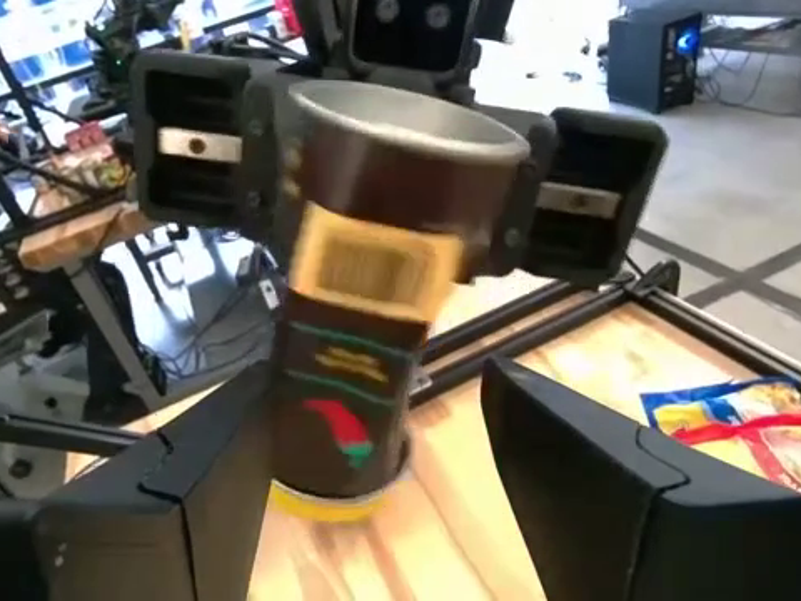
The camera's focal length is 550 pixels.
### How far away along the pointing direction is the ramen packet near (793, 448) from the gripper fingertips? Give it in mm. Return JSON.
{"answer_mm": 210}

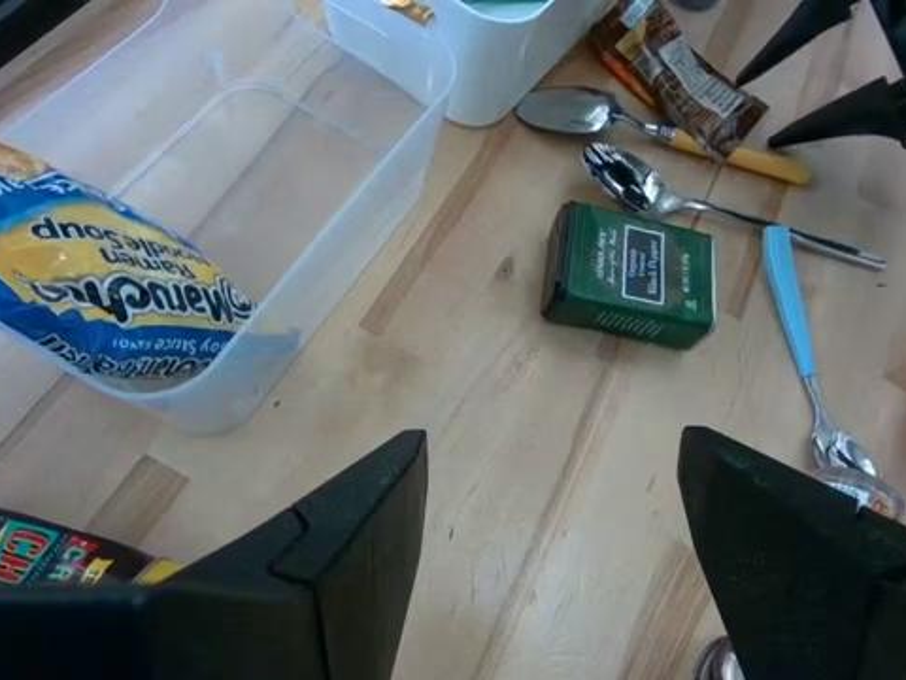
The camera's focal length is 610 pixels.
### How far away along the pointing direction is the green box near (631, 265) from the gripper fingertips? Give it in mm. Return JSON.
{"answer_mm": 202}

